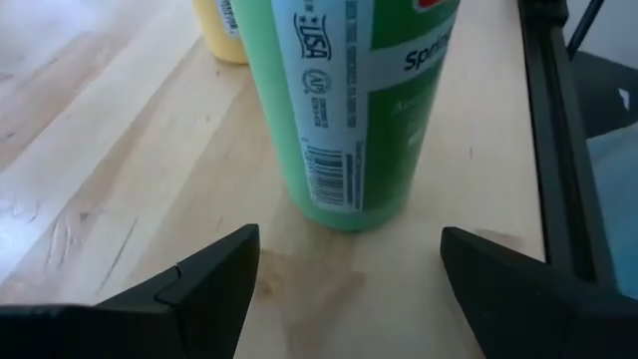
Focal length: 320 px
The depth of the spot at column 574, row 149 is 13.3 centimetres.
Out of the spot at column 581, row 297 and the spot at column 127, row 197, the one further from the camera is the spot at column 127, row 197.
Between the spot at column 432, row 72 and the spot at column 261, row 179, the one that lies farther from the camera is the spot at column 261, row 179.
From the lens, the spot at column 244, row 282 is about 9.2 centimetres away.
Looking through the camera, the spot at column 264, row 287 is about 11.1 centimetres away.
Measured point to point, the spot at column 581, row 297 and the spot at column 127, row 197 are 15.2 centimetres apart.
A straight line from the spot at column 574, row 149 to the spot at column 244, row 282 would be 14.0 centimetres long.
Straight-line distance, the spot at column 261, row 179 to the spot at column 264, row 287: 4.6 centimetres.
